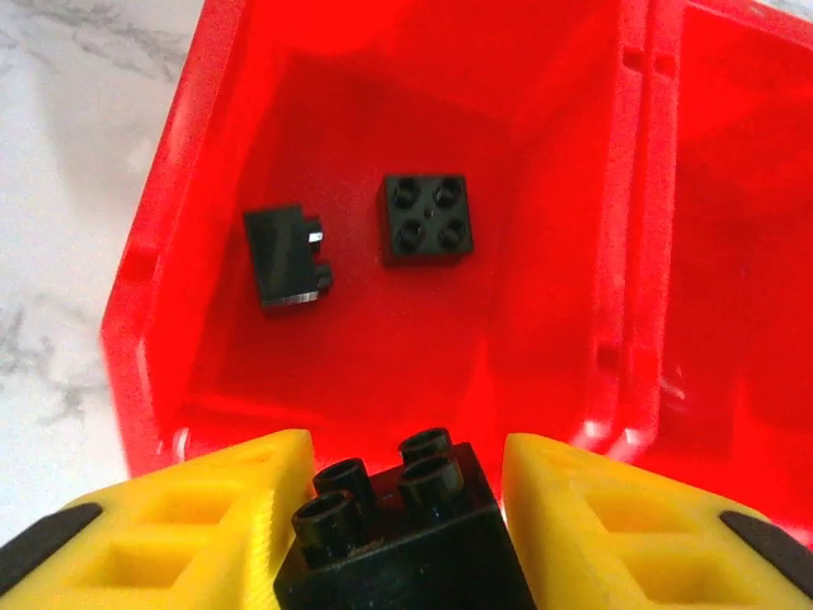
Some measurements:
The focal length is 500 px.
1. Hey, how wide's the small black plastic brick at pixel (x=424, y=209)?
3.3cm
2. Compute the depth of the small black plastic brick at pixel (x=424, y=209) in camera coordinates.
18.5cm
